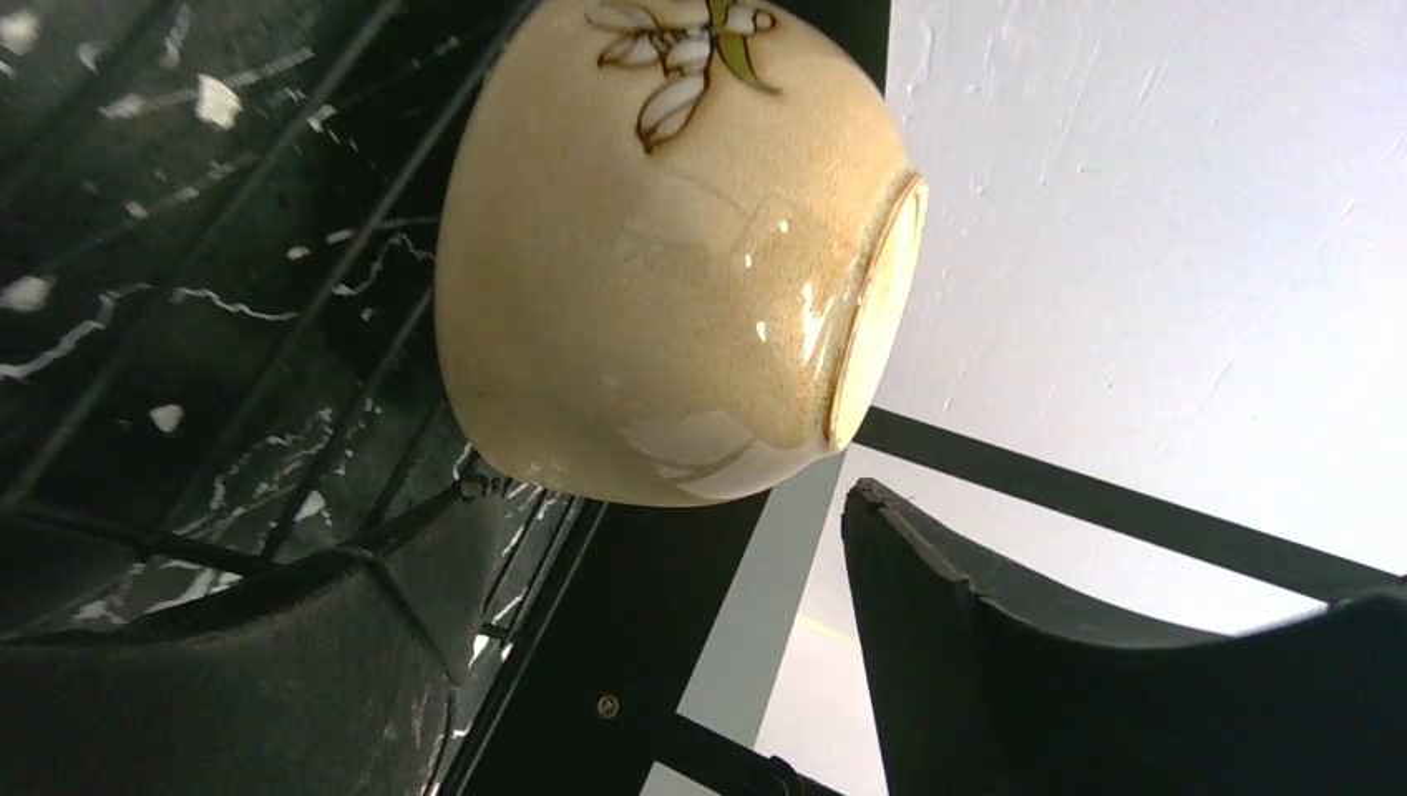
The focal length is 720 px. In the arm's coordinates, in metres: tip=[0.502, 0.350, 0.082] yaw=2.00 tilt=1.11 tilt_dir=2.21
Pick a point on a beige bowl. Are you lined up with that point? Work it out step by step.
Beige bowl: at (681, 231)
Where the gripper would land if lowered vertically: (435, 406)
Offset right in the picture ≈ 0.001 m
Offset up in the picture ≈ 0.059 m
Picture right, in the arm's axes = (cos(yaw), sin(yaw)) = (cos(2.00), sin(2.00)) = (-0.416, 0.909)
Picture up, in the arm's axes = (-sin(yaw), cos(yaw)) = (-0.909, -0.416)
Move = offset right × picture right + offset up × picture up = 0.001 × (-0.416, 0.909) + 0.059 × (-0.909, -0.416) = (-0.054, -0.024) m
Target = tip + move = (0.502, 0.350) + (-0.054, -0.024) = (0.448, 0.326) m
Length of the move = √((-0.054)² + (-0.024)²) = 0.059 m
Lined up (within 0.02 m)? 0.059 ≥ 0.02, so no
